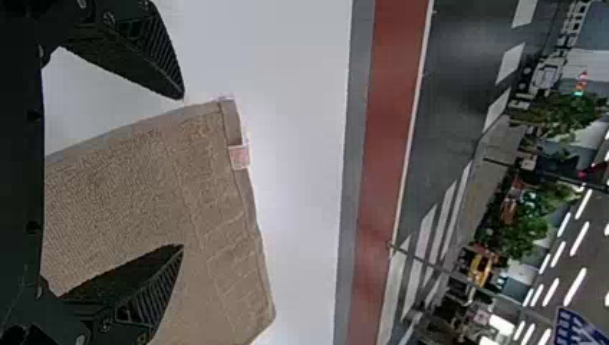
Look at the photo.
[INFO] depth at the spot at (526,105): 296.6 in.
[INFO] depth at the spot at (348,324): 129.1 in.
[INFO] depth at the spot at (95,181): 8.4 in.
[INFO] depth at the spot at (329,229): 19.9 in.
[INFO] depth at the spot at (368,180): 101.1 in.
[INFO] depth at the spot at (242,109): 11.7 in.
